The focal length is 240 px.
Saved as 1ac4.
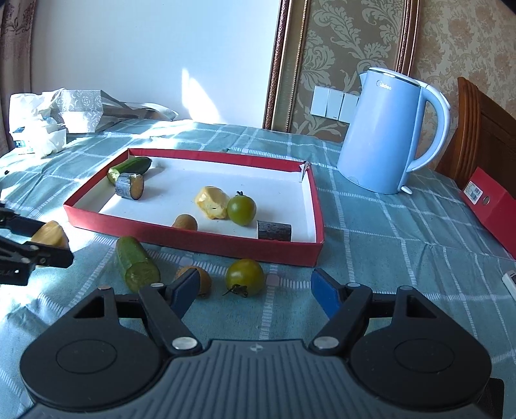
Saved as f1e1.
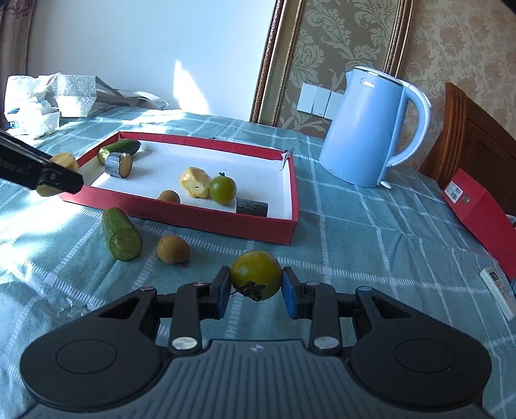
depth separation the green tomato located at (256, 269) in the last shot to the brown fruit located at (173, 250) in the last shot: 0.08 metres
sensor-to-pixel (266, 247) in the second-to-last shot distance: 0.23 metres
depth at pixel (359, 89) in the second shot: 0.39 metres
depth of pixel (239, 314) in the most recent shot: 0.19 metres
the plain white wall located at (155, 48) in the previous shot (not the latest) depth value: 0.65 metres
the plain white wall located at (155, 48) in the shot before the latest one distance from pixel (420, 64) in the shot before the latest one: 0.91 metres
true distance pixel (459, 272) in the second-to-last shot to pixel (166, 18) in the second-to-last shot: 1.03 metres
